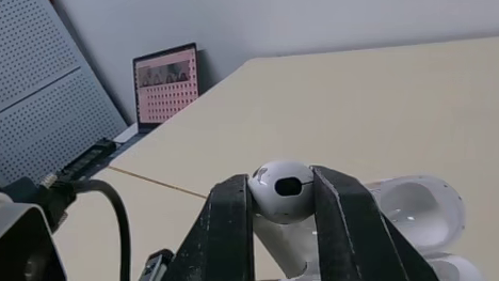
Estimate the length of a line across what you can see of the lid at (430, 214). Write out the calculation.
Actual span ≈ 2.0 cm
Endpoints: (398, 177), (453, 241)
Span in pixels = √((453 - 398)² + (241 - 177)²) = 84 px
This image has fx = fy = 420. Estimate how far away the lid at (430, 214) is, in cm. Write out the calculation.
Depth = focal length · actual span / span in pixels = 420 · 2.0 / 84 = 10.0 cm
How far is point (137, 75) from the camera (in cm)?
108.4
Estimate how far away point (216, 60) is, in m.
0.940
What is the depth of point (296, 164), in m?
0.100
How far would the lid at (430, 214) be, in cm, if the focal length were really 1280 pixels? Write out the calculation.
Depth = focal length · actual span / span in pixels = 1280 · 2.0 / 84 = 30.5 cm
